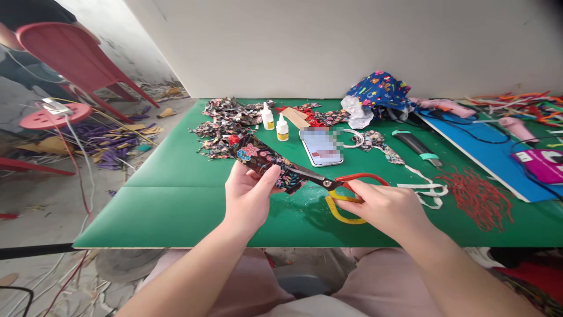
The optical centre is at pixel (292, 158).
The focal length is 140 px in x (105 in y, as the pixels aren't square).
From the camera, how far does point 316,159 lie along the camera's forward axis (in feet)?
1.08

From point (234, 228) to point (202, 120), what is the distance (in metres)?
0.43

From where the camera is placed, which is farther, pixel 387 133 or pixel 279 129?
pixel 387 133

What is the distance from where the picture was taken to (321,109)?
0.47 m

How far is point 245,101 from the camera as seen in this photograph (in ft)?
1.65

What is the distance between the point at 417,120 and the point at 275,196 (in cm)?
54.8

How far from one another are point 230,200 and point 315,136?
298mm

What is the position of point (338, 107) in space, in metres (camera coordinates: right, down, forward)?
(0.161, -0.240, 0.485)

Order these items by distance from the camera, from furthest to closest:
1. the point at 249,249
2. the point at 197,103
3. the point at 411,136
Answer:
the point at 197,103 → the point at 411,136 → the point at 249,249

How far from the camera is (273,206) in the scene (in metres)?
0.26

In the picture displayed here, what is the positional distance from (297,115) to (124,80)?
2.05 metres

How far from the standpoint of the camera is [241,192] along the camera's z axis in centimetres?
15.4

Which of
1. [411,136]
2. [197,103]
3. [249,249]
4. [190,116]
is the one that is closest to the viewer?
[249,249]

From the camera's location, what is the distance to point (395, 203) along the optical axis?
5.81 inches

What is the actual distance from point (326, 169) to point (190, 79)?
22.94 inches

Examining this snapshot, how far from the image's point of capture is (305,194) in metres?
0.28

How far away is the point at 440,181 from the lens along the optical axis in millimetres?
299

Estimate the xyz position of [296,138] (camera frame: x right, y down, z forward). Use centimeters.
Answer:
(1.2, -7.4, 37.7)

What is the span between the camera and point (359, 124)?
414 millimetres

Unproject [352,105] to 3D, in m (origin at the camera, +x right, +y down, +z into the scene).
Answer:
(0.190, -0.222, 0.434)

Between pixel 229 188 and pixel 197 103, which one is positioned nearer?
pixel 229 188

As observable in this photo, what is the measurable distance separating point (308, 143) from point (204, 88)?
453 millimetres

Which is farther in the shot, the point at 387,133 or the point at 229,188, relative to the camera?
the point at 387,133
